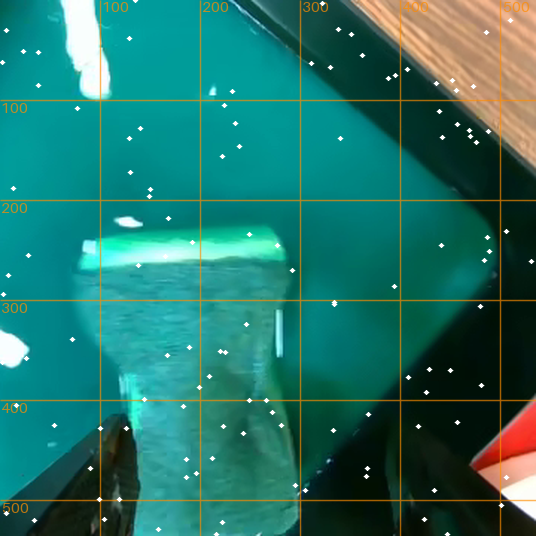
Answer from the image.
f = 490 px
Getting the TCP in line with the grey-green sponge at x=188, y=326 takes 19 mm left and 1 mm up.
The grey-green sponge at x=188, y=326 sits 131 mm from the camera.
